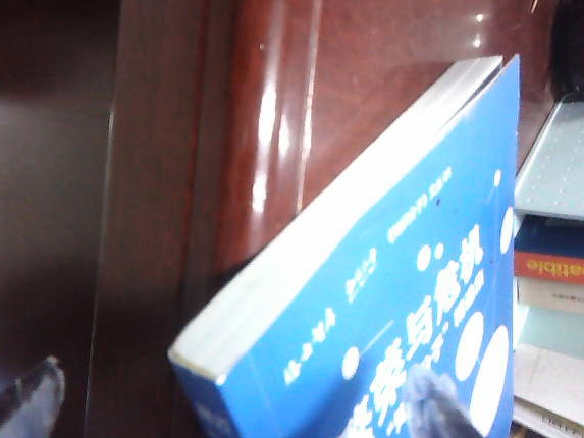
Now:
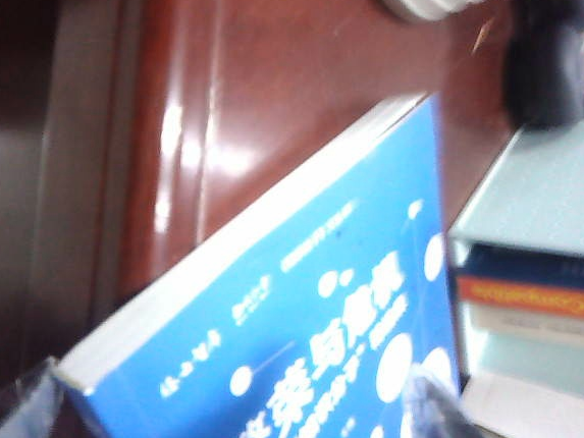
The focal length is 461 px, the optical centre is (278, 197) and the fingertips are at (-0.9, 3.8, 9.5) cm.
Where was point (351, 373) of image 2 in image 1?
[436, 352]
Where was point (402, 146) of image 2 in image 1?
[491, 111]
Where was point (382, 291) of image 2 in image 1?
[467, 266]
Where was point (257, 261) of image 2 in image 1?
[368, 231]
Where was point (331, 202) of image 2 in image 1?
[433, 168]
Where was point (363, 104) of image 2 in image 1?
[443, 61]
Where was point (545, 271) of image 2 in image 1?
out of view
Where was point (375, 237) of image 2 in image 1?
[465, 209]
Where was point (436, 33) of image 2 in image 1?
out of view
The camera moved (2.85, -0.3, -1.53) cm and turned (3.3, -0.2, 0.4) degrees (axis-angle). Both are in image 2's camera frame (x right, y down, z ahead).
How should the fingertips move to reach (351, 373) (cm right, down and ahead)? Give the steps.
Same point in image 1: (436, 352)
Lens distortion: small
Without the rotation = (436, 352) rotated by (-3.3, 0.2, -0.4) degrees = (442, 381)
Disparity in x = 442 − 351 = 91 px
Pixels from centre = 442 − 278 = 164 px
Depth = (focal length × move right − pixels from centre × move ahead) ÷ disparity = (461 × 2.85 − 164 × (-1.53)) ÷ 91 = (1313.85 − (-250.92)) ÷ 91 = 1564.77 ÷ 91 = 17.2 cm
Right of the camera = (x − centre x) × depth ÷ focal length = (351 − 278) × 17.2 ÷ 461 = 2.7 cm
Down from the camera = (y − centre y) × depth ÷ focal length = (373 − 197) × 17.2 ÷ 461 = 6.6 cm
Offset = (right, down, depth) − fingertips = (2.7, 6.6, 17.2) − (-0.9, 3.8, 9.5) = (3.6, 2.8, 7.7) cm
Would the fingertips close on that exact spot? no
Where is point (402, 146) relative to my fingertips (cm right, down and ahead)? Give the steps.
Same point in image 1: (491, 111)
Lens distortion: small
Without the rotation = (491, 111) rotated by (-3.3, 0.2, -0.4) degrees = (490, 137)
Disparity in x = 490 − 402 = 88 px
Pixels from centre = 490 − 278 = 212 px
Depth = (focal length × move right − pixels from centre × move ahead) ÷ disparity = (461 × 2.85 − 212 × (-1.53)) ÷ 88 = (1313.85 − (-324.36)) ÷ 88 = 1638.21 ÷ 88 = 18.6 cm
Right of the camera = (x − centre x) × depth ÷ focal length = (402 − 278) × 18.6 ÷ 461 = 5.0 cm
Down from the camera = (y − centre y) × depth ÷ focal length = (146 − 197) × 18.6 ÷ 461 = -2.1 cm
Offset = (right, down, depth) − fingertips = (5.0, -2.1, 18.6) − (-0.9, 3.8, 9.5) = (5.9, -5.9, 9.1) cm
Would the fingertips close on that exact spot? no
